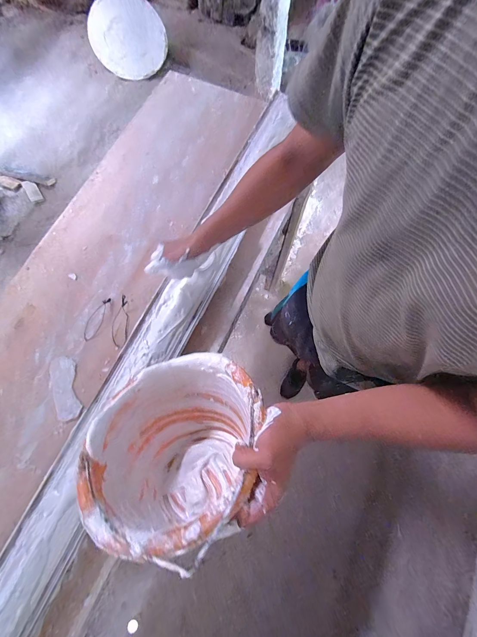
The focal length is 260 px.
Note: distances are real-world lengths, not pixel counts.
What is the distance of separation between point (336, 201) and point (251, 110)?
96.4cm

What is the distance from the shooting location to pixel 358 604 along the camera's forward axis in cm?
121.0

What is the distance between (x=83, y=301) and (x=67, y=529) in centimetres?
50.8

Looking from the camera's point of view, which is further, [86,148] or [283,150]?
[86,148]

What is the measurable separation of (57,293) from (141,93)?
7.459ft

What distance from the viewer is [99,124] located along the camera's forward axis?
2.024 m

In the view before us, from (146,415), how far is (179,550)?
0.734 feet

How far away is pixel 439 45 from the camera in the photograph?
169 mm

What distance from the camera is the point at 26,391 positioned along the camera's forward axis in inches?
25.79

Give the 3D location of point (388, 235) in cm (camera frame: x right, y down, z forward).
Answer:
(14.7, -8.1, 25.8)

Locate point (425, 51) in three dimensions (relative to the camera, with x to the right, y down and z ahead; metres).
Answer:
(0.125, -0.177, 0.176)

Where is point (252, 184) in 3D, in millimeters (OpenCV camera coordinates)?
(25, -242, 478)

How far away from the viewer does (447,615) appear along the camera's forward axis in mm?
1058

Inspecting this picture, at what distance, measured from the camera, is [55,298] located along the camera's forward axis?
0.715 m

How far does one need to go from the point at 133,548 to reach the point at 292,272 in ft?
4.848

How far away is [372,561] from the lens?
1.252 m

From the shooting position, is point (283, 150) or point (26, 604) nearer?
point (283, 150)

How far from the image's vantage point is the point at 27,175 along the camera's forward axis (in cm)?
181.9

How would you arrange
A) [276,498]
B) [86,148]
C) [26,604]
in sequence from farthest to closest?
1. [86,148]
2. [26,604]
3. [276,498]

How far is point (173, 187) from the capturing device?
0.830m

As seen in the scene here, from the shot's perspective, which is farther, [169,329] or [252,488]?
[169,329]

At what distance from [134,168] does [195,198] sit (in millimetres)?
216

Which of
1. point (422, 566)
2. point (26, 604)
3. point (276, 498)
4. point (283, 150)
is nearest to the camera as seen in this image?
point (276, 498)
